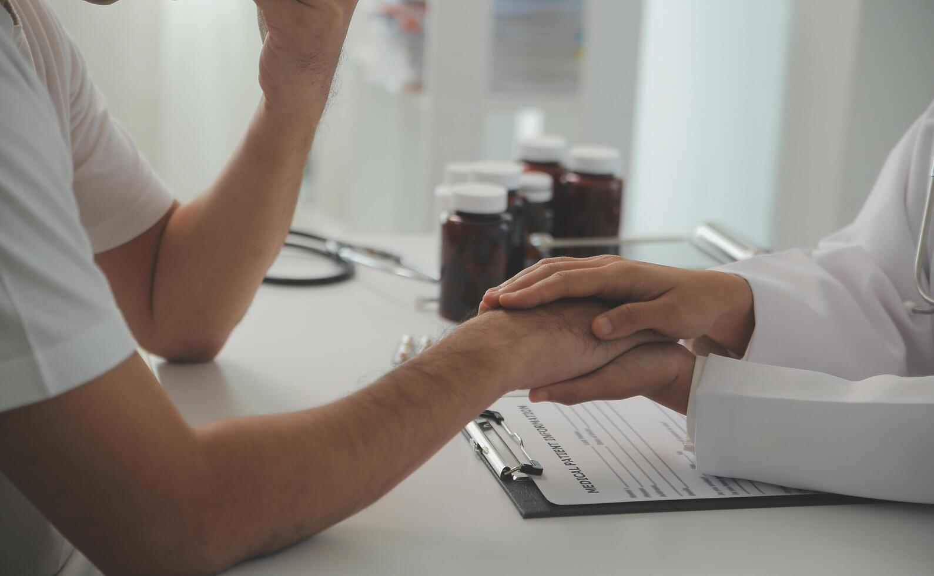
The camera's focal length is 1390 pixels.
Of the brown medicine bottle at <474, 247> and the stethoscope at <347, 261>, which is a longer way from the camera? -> That would be the stethoscope.
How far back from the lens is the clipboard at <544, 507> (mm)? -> Approximately 852 mm.
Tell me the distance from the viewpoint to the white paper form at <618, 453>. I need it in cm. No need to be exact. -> Around 91 cm.
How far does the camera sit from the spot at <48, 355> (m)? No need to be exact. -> I'd say 0.73 m.
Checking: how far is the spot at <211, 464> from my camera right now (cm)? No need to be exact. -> Approximately 78 cm.
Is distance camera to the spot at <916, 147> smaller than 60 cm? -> No
